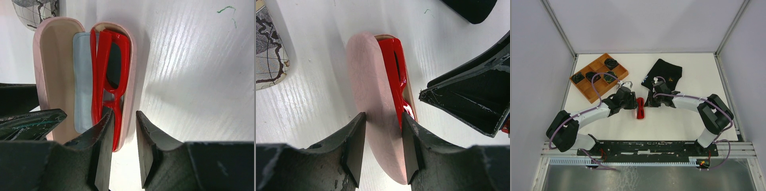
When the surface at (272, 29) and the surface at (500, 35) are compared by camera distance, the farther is the surface at (500, 35).
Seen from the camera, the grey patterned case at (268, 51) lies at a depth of 131 mm.
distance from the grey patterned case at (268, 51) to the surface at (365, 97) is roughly 92 mm
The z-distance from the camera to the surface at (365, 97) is 143 mm.
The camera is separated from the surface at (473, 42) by 252 mm.
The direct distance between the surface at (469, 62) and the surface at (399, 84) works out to 78 mm.
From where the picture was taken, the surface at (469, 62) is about 164 mm away.
